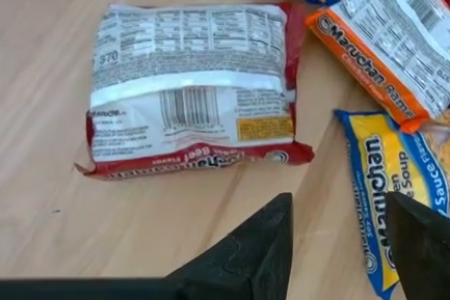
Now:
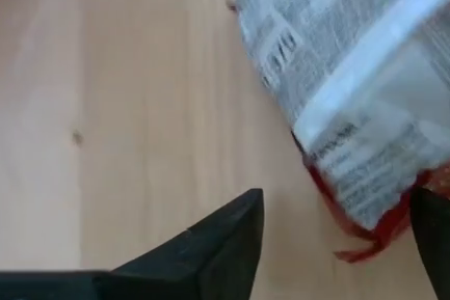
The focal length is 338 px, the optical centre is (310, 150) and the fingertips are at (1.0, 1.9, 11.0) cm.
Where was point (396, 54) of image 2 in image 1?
[150, 94]
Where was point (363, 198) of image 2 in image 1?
[102, 145]
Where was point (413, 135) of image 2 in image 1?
[141, 131]
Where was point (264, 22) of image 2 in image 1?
[110, 34]
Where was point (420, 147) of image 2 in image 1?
[140, 138]
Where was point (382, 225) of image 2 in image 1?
[101, 161]
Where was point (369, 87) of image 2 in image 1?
[133, 100]
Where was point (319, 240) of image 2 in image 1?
[72, 151]
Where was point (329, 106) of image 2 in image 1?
[112, 96]
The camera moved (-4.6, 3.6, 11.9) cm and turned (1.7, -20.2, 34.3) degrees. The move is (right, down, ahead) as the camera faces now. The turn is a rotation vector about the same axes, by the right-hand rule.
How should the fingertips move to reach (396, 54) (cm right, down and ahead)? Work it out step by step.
In image 1: (150, 94)
Lens distortion: small
Corrected for the turn = (150, 94) rotated by (-1.7, 20.2, -34.3) degrees = (273, 166)
Shift in x = 273 - 396 = -123 px
Pixels from centre = 273 - 310 = -37 px
Depth = (focal length * move right - pixels from centre * move ahead) / shift = (338 * (-4.6) - (-37) * 11.9) / (-123) = (-1554.8 - (-440.3)) / (-123) = -1114.5 / (-123) = 9.1 cm
Right of the camera = (x - centre x) * depth / focal length = (396 - 310) * 9.1 / 338 = 2.3 cm
Down from the camera = (y - centre y) * depth / focal length = (54 - 150) * 9.1 / 338 = -2.6 cm
From the fingertips = (right, down, depth) - fingertips = (2.3, -2.6, 9.1) - (1.0, 1.9, 11.0) = (1.3, -4.5, -1.9) cm
Between the fingers? no
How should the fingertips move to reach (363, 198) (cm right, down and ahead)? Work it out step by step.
In image 1: (102, 145)
Lens distortion: small
Corrected for the turn = (102, 145) rotated by (-1.7, 20.2, -34.3) degrees = (266, 226)
Shift in x = 266 - 363 = -97 px
Pixels from centre = 266 - 310 = -44 px
Depth = (focal length * move right - pixels from centre * move ahead) / shift = (338 * (-4.6) - (-44) * 11.9) / (-97) = (-1554.8 - (-523.6)) / (-97) = -1031.2 / (-97) = 10.6 cm
Right of the camera = (x - centre x) * depth / focal length = (363 - 310) * 10.6 / 338 = 1.7 cm
Down from the camera = (y - centre y) * depth / focal length = (198 - 150) * 10.6 / 338 = 1.5 cm
From the fingertips = (right, down, depth) - fingertips = (1.7, 1.5, 10.6) - (1.0, 1.9, 11.0) = (0.7, -0.4, -0.4) cm
Between the fingers? yes
